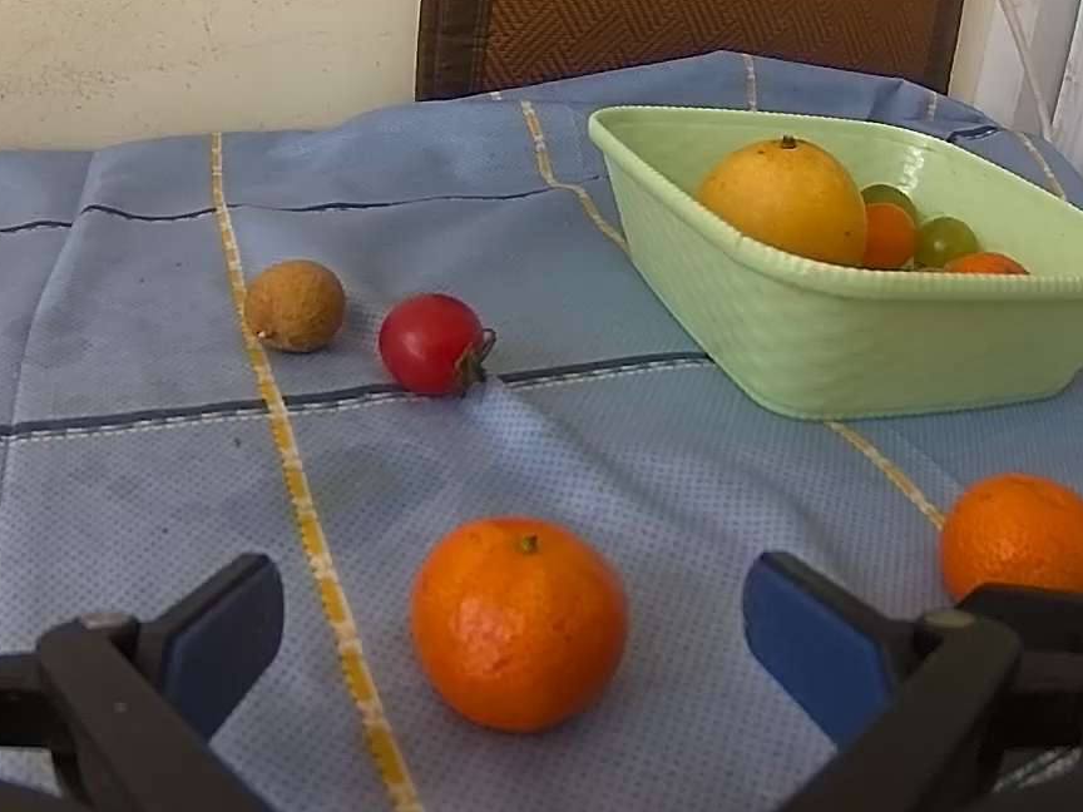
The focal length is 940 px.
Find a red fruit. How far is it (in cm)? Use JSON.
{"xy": [436, 346], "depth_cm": 24.5}
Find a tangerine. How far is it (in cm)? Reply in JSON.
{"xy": [519, 618], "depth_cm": 14.7}
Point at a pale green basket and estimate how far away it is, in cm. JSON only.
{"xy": [819, 341], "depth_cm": 23.8}
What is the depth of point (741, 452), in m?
0.242
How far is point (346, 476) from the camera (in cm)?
22.0
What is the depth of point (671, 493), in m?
0.221
